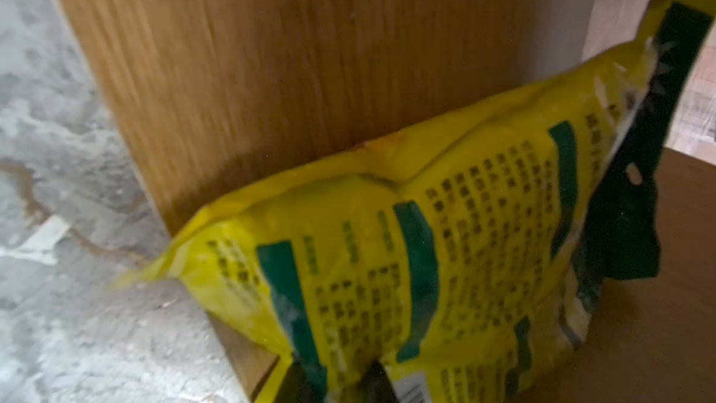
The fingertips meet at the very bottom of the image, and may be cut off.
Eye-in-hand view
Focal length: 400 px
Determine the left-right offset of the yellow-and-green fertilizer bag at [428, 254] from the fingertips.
Right: 1.7 centimetres.
